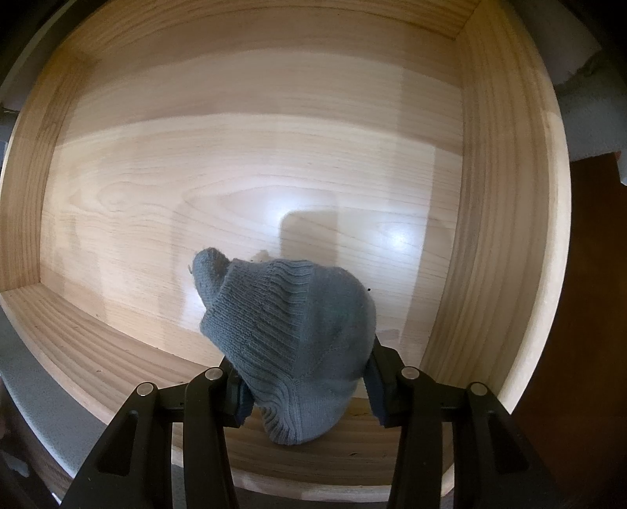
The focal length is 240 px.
**Question:** So how far is the surface at [191, 386] from the surface at [436, 97]? [centimetres] Reply in plain English.
**Answer:** Around 19.3 centimetres.

**Question:** So how far is the surface at [150, 340] from the surface at [230, 165]? [centimetres] Reply in plain English.
**Answer:** Around 14.6 centimetres.

**Question:** So how far is the surface at [196, 145] from the surface at [422, 156]? [centimetres] Reply in plain English.
**Answer:** Around 13.3 centimetres.

**Question:** Work out how far the surface at [150, 340] is from the camera's viewpoint. [centimetres] Reply in plain English.
**Answer:** About 15.3 centimetres from the camera.

**Question:** The surface at [191, 386] is how far from the camera? [centimetres] Reply in plain English.
**Answer:** 6.8 centimetres.

**Question:** depth of the surface at [422, 156]
[centimetres] Reply in plain English.
**Answer:** The surface at [422, 156] sits about 11.4 centimetres away.

